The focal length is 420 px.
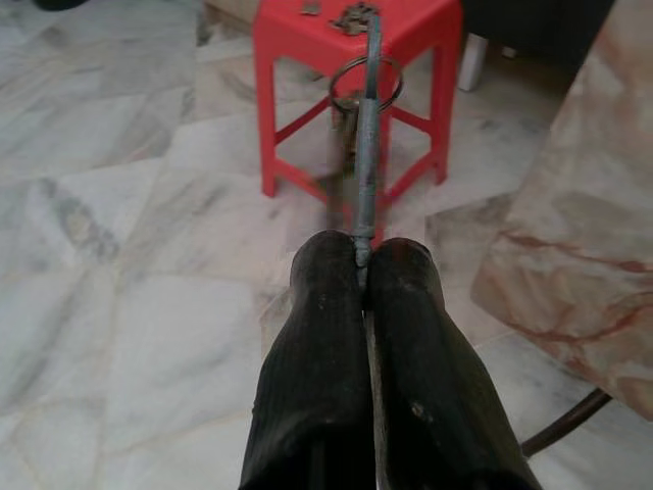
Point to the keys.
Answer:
(364, 92)

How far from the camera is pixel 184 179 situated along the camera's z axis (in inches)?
41.52

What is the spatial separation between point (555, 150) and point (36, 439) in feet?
2.963

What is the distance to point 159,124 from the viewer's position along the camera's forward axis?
119.4cm

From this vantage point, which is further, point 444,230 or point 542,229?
point 444,230

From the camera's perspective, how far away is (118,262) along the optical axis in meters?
0.919

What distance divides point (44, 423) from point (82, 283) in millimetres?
285

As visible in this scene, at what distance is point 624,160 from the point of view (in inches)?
12.03

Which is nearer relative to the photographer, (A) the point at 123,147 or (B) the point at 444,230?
(B) the point at 444,230

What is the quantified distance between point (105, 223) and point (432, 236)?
2.523ft

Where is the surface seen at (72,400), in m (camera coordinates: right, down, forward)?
(-0.469, 0.293, 0.758)

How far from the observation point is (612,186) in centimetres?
32.3

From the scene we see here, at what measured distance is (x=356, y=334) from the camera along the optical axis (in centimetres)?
6.5

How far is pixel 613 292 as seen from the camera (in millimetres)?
380

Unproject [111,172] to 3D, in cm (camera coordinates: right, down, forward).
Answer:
(-57.2, -18.7, 109.3)

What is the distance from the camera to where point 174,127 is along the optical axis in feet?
3.880

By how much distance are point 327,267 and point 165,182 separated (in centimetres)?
106.9

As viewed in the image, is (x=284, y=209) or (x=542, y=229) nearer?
(x=542, y=229)
